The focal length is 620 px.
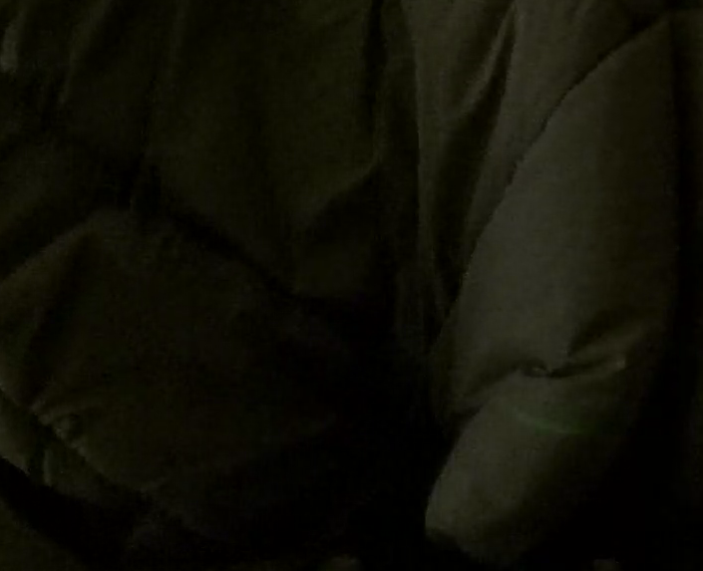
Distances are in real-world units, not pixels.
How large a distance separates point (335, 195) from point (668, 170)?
0.05 metres

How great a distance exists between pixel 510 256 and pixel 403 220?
2.4 centimetres

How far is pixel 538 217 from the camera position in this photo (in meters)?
0.08

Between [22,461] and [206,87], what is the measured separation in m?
0.08

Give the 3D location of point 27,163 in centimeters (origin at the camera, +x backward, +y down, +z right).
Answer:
(-10.2, -2.2, -6.1)

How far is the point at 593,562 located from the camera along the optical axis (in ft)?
0.26

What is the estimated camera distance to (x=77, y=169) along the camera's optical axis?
0.10 metres

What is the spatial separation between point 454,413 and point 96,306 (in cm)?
6.1

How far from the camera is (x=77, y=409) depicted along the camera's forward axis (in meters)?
0.10

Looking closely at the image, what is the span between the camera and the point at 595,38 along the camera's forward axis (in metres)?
0.08

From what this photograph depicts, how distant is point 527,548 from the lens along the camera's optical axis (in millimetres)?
86

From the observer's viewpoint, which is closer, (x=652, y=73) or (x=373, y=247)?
(x=652, y=73)

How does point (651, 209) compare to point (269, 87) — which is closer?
point (651, 209)

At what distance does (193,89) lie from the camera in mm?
106

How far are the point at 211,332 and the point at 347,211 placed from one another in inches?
1.18

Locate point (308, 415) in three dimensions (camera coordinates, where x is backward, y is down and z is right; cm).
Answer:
(-10.1, 2.1, -0.7)

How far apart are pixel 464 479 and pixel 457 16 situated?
7.4cm

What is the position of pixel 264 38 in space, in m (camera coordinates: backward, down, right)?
(-0.112, -0.047, -0.018)

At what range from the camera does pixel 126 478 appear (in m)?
0.10

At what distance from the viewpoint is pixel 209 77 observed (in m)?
0.11

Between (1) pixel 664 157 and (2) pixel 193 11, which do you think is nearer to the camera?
(1) pixel 664 157
